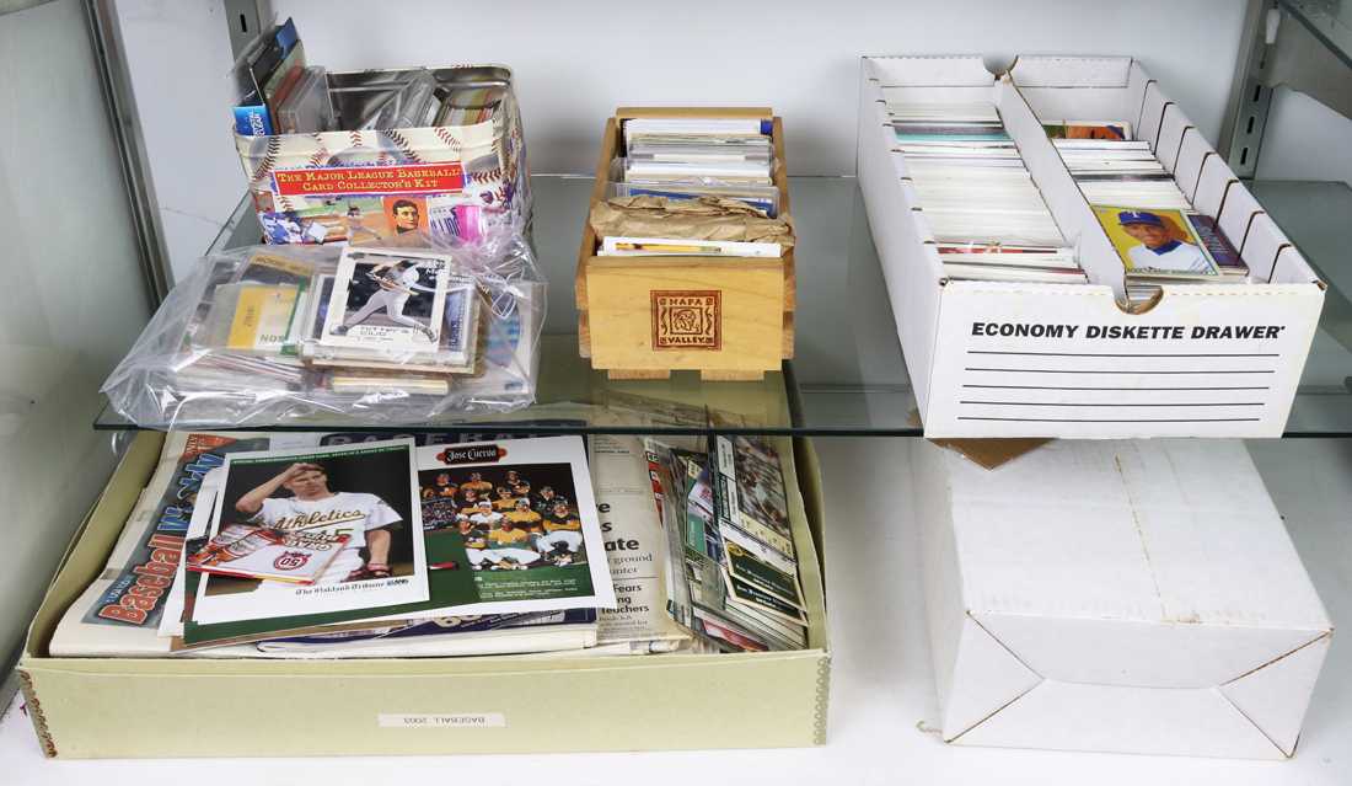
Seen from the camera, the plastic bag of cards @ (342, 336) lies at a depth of 885 millimetres.
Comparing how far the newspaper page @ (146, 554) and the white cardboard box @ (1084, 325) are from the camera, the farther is the newspaper page.
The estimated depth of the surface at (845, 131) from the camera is 1162 millimetres.
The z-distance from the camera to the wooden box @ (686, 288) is 862 millimetres.
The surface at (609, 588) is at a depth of 945 millimetres.
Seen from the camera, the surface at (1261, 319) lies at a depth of 793 millimetres.
